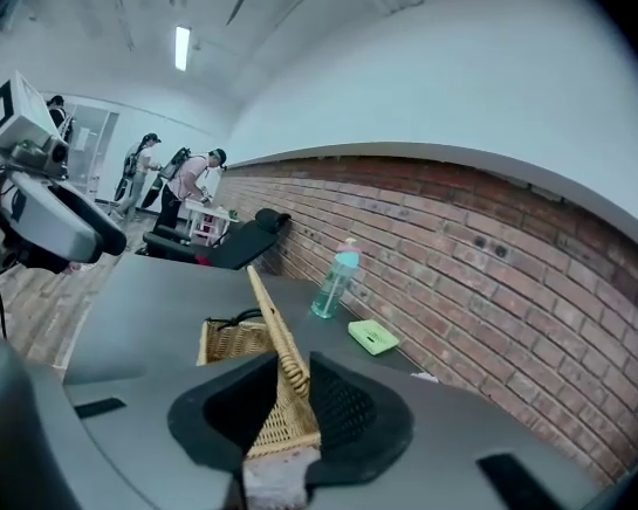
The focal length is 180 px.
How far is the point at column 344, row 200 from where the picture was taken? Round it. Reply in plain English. Relative to the camera, the point at column 344, row 200 sits at a depth of 90 cm.
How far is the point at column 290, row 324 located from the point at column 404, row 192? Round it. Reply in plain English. The distance separating the point at column 290, row 324 and the point at column 404, row 192 is roughly 66 cm.
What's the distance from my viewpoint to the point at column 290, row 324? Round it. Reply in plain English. Looking through the camera, the point at column 290, row 324 is about 46 cm away.
